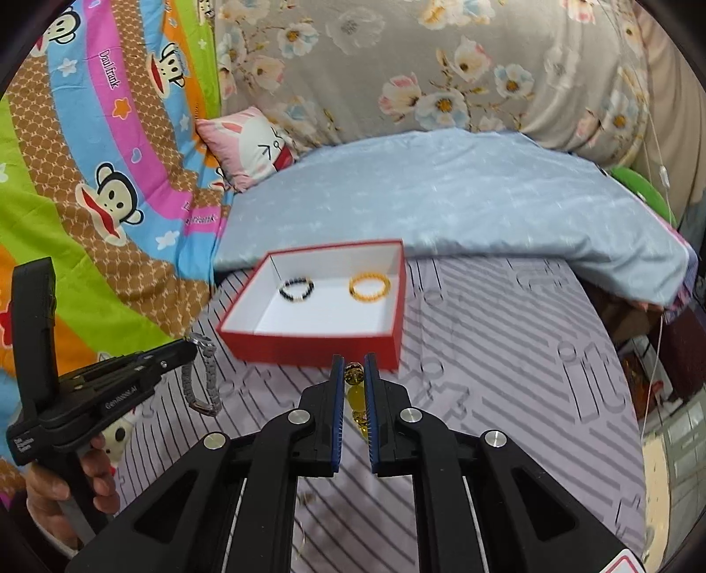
From where this photo was taken, how far away is the point at (456, 155)? Give it in cm.
Answer:
77.5
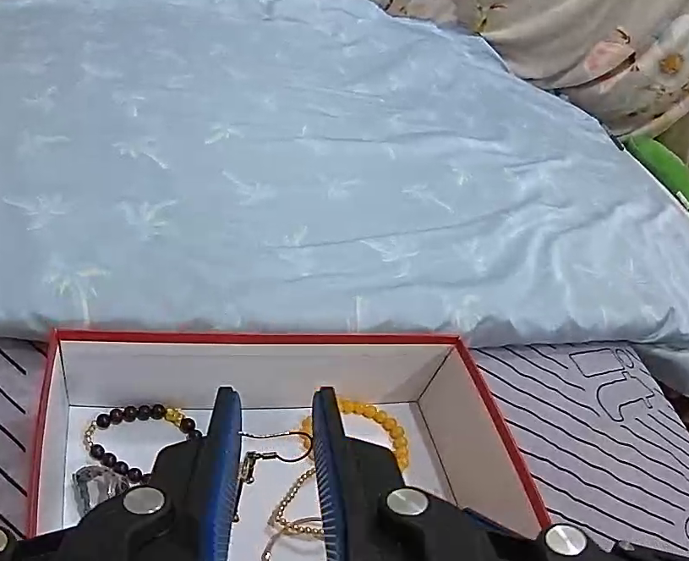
From where this photo was taken, how far away is the point at (8, 422)? Give it in cm.
Answer:
23.1
